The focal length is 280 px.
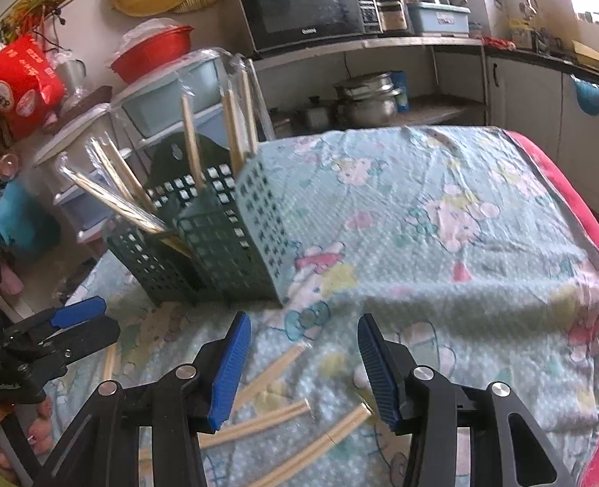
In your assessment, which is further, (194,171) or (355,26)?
(355,26)

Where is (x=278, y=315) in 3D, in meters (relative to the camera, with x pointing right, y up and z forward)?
(-0.018, -0.061, 0.228)

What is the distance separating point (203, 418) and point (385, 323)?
0.166 meters

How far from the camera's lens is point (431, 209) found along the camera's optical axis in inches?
11.33

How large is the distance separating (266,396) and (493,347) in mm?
173

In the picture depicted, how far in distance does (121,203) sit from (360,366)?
0.775 feet

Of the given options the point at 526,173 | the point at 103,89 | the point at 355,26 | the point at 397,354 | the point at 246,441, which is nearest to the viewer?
the point at 397,354

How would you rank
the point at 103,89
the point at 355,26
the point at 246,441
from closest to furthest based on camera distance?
the point at 246,441, the point at 103,89, the point at 355,26

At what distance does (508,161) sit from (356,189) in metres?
0.265

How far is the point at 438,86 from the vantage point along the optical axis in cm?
127.1

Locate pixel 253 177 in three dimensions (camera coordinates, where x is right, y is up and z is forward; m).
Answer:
(-0.036, 0.053, 0.211)

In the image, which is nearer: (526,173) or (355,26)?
(526,173)

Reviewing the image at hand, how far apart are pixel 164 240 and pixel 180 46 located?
734mm

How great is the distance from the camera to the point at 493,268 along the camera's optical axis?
0.661 feet

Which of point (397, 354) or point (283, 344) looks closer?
point (397, 354)

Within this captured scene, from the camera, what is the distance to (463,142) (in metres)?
0.400

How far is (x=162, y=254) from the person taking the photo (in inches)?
9.26

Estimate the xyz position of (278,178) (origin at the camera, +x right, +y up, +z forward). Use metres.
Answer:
(-0.035, 0.109, 0.452)

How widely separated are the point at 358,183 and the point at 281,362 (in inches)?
10.46

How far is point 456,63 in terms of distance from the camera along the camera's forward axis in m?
1.063

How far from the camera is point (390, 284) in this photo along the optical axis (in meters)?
0.219

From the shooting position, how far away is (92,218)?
0.721 meters

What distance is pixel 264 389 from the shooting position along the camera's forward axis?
0.600 ft
